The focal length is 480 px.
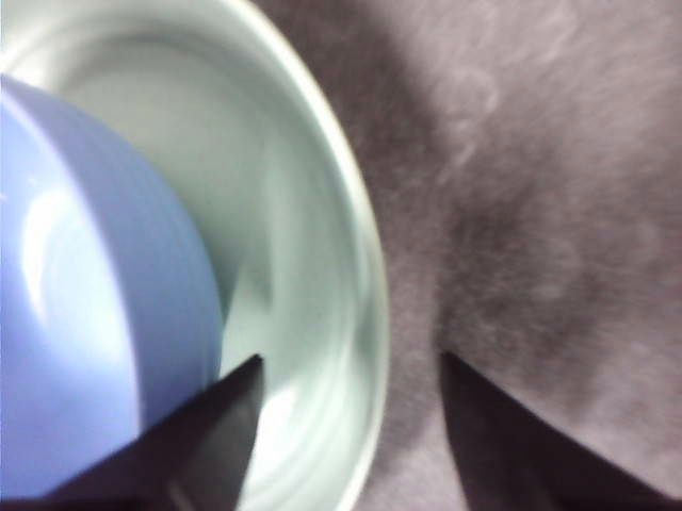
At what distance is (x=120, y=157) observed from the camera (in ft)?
0.339

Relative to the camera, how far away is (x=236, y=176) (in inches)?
5.77

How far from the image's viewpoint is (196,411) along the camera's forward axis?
91mm

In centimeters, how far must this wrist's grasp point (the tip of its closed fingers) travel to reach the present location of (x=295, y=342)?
2.9

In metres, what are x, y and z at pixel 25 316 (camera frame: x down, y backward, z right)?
(0.021, -0.161, -0.108)

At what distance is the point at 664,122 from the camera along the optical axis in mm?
104

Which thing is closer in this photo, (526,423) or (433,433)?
(526,423)

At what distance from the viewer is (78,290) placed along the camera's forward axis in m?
0.159

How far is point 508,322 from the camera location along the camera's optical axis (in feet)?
0.399

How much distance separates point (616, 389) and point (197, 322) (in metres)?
0.099

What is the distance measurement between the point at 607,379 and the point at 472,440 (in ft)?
0.137

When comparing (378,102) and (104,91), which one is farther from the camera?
(104,91)

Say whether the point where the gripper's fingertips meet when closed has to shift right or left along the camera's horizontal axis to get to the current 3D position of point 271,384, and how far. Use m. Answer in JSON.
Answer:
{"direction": "left", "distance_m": 0.026}

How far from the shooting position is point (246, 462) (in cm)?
10.9

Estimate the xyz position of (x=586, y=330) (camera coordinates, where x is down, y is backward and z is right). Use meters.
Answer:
(0.018, -0.115, 0.056)

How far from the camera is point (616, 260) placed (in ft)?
0.364

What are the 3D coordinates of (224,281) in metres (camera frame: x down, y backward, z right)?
(0.009, -0.153, -0.040)

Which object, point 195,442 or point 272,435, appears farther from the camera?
point 272,435

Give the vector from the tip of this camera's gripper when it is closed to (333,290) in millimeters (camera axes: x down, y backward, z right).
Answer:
(-19, -16, -6)

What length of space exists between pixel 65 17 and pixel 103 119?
32mm

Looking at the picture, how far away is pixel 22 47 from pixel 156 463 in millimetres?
147

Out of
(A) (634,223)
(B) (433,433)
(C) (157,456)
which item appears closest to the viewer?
(C) (157,456)

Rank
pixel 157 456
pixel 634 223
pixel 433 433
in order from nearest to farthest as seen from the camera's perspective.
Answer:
pixel 157 456
pixel 634 223
pixel 433 433

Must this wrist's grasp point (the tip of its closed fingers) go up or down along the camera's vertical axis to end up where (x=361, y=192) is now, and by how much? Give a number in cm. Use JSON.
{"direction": "up", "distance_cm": 4.3}

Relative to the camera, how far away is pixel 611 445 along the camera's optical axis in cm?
11.6

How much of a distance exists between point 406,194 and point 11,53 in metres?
0.136
